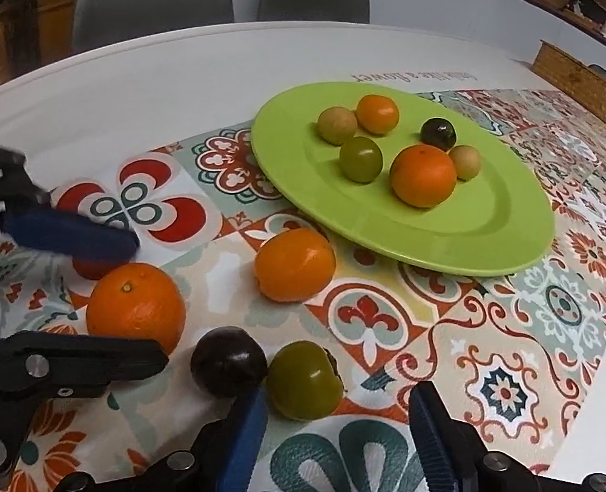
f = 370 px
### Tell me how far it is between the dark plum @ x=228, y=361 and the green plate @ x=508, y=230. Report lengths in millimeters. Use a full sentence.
Going straight from the dark plum @ x=228, y=361 to the green plate @ x=508, y=230 covers 188 mm.

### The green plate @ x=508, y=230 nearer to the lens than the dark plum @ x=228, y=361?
no

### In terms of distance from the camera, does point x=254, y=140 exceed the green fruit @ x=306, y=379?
yes

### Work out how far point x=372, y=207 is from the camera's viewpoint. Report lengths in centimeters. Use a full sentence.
The camera sees point x=372, y=207 at a depth of 21.5 cm.

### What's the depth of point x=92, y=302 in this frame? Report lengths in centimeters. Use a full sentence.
From where the picture was taken, point x=92, y=302 is about 12.2 cm away.

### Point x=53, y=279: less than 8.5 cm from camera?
no

